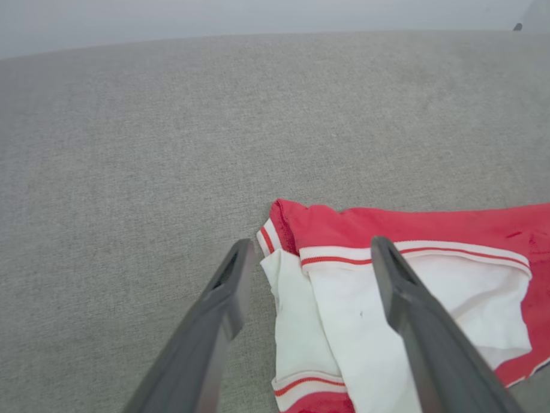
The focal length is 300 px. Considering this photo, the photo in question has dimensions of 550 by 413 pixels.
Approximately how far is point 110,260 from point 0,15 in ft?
1.39

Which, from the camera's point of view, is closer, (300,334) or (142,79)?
(300,334)

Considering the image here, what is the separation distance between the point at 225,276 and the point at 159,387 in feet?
0.11

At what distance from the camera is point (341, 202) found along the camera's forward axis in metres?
0.23

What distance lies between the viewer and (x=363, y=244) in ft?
0.65

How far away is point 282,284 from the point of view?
0.19 meters

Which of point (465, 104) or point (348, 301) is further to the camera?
point (465, 104)

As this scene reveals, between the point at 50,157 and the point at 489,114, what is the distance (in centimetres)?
42.4

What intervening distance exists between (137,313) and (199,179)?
0.10 m

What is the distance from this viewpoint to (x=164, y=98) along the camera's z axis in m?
0.29

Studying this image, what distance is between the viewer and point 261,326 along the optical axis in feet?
0.65

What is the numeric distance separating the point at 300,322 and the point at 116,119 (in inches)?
9.40

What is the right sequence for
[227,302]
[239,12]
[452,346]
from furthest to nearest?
[239,12] → [227,302] → [452,346]

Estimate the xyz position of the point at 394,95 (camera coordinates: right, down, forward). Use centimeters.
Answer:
(12.7, -11.9, 29.7)

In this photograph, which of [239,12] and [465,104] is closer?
[465,104]

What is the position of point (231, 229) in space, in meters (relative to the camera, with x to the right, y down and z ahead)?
(-0.032, 0.017, 0.226)

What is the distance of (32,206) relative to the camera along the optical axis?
24.0 centimetres

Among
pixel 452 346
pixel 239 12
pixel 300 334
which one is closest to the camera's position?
pixel 452 346

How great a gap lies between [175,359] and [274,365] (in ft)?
0.47

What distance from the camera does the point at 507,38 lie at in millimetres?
384

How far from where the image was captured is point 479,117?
285 millimetres

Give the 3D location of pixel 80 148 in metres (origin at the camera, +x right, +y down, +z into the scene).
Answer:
(-0.162, -0.049, 0.264)

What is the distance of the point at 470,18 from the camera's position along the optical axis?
532mm
